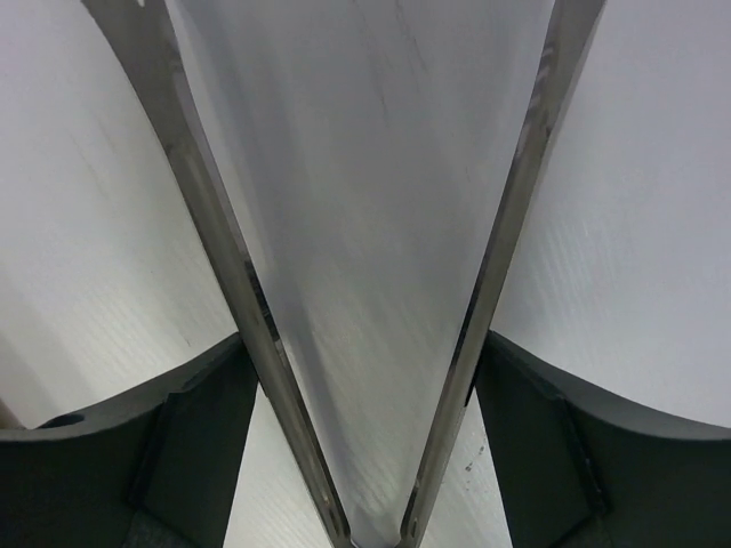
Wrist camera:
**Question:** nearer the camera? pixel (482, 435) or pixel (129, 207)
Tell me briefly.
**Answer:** Weighing pixel (482, 435) against pixel (129, 207) for camera distance, the nearer is pixel (129, 207).

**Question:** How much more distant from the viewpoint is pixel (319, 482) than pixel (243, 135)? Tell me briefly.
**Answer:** The depth gap between pixel (243, 135) and the farther pixel (319, 482) is 0.052 m.

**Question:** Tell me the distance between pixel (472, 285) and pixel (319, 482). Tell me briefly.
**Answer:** The segment joining pixel (472, 285) and pixel (319, 482) has a length of 0.100 m.

